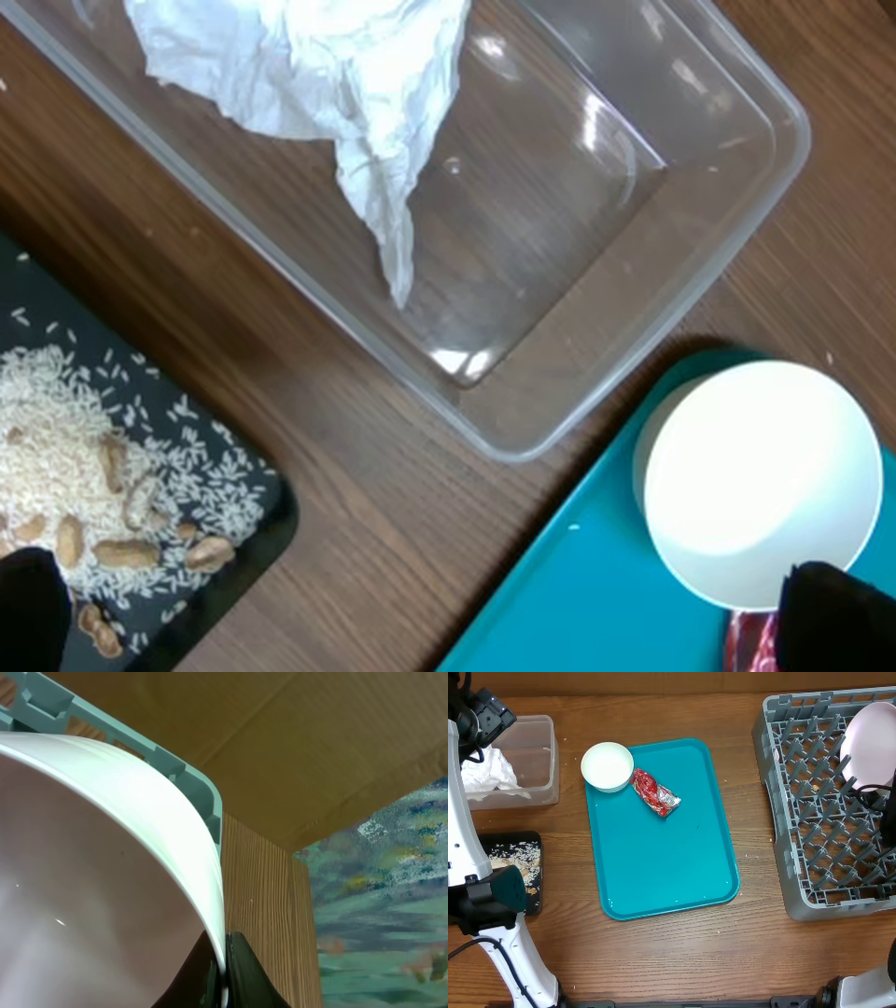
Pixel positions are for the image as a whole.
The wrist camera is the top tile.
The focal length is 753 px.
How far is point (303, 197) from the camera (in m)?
0.365
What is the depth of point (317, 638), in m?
0.381
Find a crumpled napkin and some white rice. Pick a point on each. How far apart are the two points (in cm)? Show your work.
Crumpled napkin: pixel (308, 24), depth ≈ 33.8 cm
White rice: pixel (31, 444), depth ≈ 34.8 cm
Difference in the image plane ≈ 23.2 cm
Depth difference = 34.8 - 33.8 = 1.0 cm
Total distance = sqrt(difference in the image plane^2 + depth difference^2) = sqrt(23.2^2 + 1.0^2) = 23.2 cm
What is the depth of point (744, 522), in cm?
37.8
